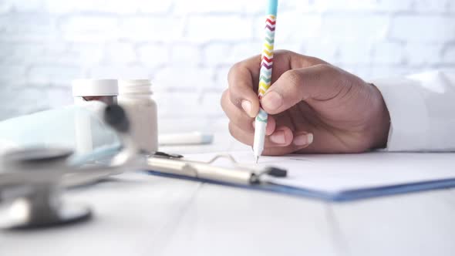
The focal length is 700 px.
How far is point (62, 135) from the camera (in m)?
0.58
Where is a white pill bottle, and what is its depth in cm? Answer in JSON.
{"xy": [88, 122], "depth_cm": 59.7}
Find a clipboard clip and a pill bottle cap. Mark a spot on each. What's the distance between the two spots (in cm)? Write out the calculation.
Clipboard clip: pixel (214, 170), depth ≈ 50.3 cm
Pill bottle cap: pixel (95, 87), depth ≈ 61.2 cm
Difference across the image ≈ 12.4 cm
Depth difference = 61.2 − 50.3 = 10.9 cm
Total distance = √(difference across the image² + depth difference²) = √(12.4² + 10.9²) = 16.5 cm
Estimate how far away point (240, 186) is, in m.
0.49
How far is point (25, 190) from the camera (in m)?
0.41
